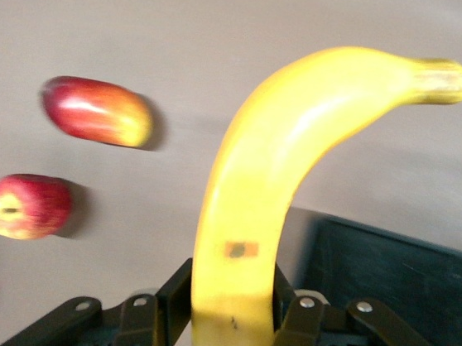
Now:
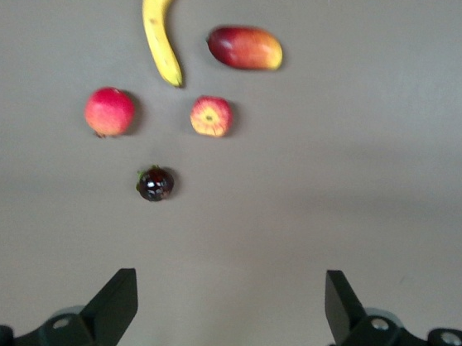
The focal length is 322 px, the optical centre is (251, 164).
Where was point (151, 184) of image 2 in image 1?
out of view
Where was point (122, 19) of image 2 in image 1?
out of view
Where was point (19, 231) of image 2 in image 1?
out of view
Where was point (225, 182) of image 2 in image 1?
[56, 305]
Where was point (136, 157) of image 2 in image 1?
out of view
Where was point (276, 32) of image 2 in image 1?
[153, 93]
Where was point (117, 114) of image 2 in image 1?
out of view
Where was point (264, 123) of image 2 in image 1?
[122, 224]
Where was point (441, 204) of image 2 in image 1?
out of view
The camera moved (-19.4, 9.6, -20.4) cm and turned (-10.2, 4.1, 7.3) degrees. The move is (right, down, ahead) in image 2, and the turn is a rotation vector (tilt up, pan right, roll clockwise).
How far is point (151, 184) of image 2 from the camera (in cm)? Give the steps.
Same point in image 1: out of view, so can't triangulate
Depth: about 54.7 cm
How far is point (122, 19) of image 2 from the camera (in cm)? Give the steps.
Same point in image 1: out of view, so can't triangulate
Depth: about 54.4 cm
